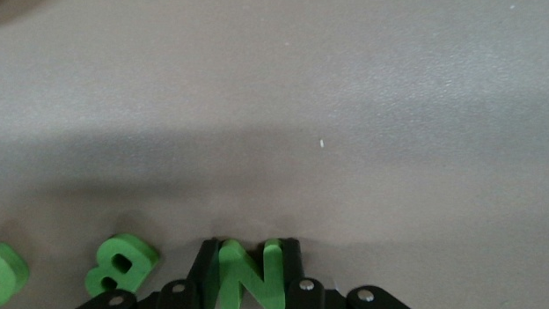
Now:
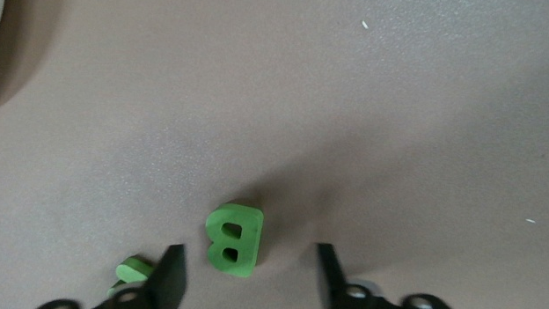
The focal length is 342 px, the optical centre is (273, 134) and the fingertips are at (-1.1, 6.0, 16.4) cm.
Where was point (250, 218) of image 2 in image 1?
[143, 260]
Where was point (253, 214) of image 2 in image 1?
[148, 258]
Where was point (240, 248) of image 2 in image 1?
[121, 283]
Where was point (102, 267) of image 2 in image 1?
out of view
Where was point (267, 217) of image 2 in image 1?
[158, 266]
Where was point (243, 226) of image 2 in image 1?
[133, 264]
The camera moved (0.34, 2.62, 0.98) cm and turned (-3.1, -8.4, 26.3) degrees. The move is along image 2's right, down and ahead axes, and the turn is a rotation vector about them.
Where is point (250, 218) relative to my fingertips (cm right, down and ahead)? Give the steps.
In image 1: (143, 260)
Lens distortion: small
Corrected for the turn = (143, 260) rotated by (3.1, 8.4, -26.3) degrees = (259, 267)
Parallax in y = 267 - 218 = 49 px
Pixels from centre = 267 - 134 = 133 px
Depth = (focal length · move down - pixels from centre · move ahead) / parallax = (342 · 2.62 - 133 · 0.98) / 49 = (896.04 - 130.34) / 49 = 765.7 / 49 = 15.6 cm
Right of the camera = (x - centre x) · depth / focal length = (250 - 273) · 15.6 / 342 = -1.0 cm
Down from the camera = (y - centre y) · depth / focal length = (218 - 134) · 15.6 / 342 = 3.8 cm
From the fingertips = (right, down, depth) - fingertips = (-1.0, 3.8, 15.6) - (-1.1, 6.0, 16.4) = (0.1, -2.2, -0.8) cm
Between the fingers? no
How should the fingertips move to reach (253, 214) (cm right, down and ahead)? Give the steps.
In image 1: (148, 258)
Lens distortion: small
Corrected for the turn = (148, 258) rotated by (3.1, 8.4, -26.3) degrees = (262, 264)
Parallax in y = 264 - 214 = 50 px
Pixels from centre = 264 - 134 = 130 px
Depth = (focal length · move down - pixels from centre · move ahead) / parallax = (342 · 2.62 - 130 · 0.98) / 50 = (896.04 - 127.4) / 50 = 768.64 / 50 = 15.4 cm
Right of the camera = (x - centre x) · depth / focal length = (253 - 273) · 15.4 / 342 = -0.9 cm
Down from the camera = (y - centre y) · depth / focal length = (214 - 134) · 15.4 / 342 = 3.6 cm
From the fingertips = (right, down, depth) - fingertips = (-0.9, 3.6, 15.4) - (-1.1, 6.0, 16.4) = (0.2, -2.4, -1.0) cm
Between the fingers? no
